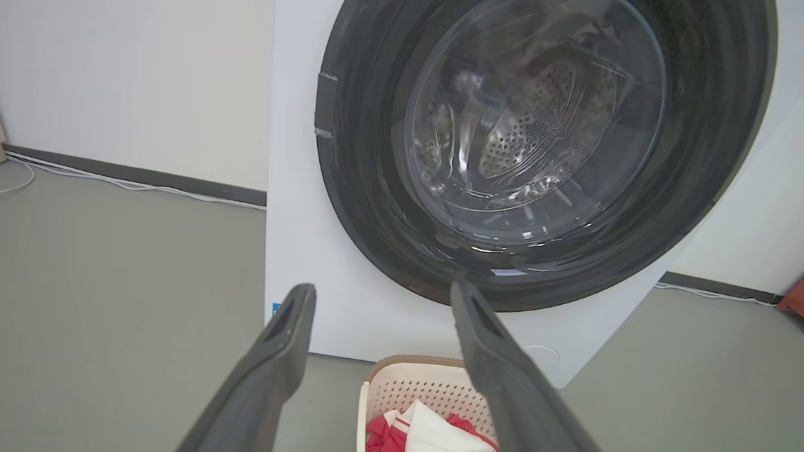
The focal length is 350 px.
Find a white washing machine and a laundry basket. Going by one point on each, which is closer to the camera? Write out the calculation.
White washing machine: at (512, 135), depth ≈ 45.4 cm
Laundry basket: at (409, 377), depth ≈ 53.7 cm
Depths: 45.4 < 53.7
Closer to the camera: white washing machine
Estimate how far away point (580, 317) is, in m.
0.57
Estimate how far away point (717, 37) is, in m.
0.32
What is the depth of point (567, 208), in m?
0.47
